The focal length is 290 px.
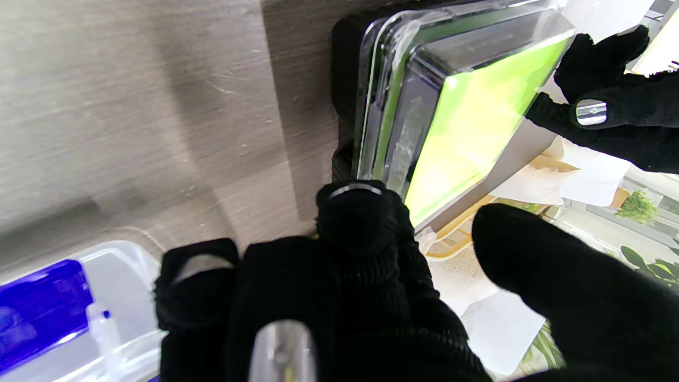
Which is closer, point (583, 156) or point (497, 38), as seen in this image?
point (497, 38)

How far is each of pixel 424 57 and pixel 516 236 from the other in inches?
3.24

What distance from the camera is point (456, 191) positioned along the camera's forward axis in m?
0.21

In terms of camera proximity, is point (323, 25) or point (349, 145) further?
point (349, 145)

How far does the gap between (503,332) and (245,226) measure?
0.38 m

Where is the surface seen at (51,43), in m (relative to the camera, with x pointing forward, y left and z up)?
(0.081, 0.085, 0.042)

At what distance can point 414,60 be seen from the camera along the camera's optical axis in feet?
0.40

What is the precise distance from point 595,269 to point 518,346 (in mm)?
402

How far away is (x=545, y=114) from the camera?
20.3 cm

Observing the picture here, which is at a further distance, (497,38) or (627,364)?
(497,38)

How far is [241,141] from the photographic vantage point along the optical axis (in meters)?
0.14

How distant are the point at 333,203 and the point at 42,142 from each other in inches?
4.03

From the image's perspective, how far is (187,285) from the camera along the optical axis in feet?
0.20

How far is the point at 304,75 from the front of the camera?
143mm

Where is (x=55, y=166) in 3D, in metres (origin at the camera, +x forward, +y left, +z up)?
(0.101, 0.103, 0.008)

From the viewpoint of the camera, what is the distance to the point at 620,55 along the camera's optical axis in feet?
0.65

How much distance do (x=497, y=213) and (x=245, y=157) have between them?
121mm

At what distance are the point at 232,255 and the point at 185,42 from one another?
3.22 inches

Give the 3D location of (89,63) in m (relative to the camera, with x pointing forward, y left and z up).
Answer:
(0.090, 0.081, 0.039)

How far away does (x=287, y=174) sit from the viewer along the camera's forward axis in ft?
0.59

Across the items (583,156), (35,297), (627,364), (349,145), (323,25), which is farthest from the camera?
(583,156)

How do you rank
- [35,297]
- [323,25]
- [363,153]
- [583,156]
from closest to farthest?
1. [35,297]
2. [323,25]
3. [363,153]
4. [583,156]

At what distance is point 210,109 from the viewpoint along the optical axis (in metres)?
0.12
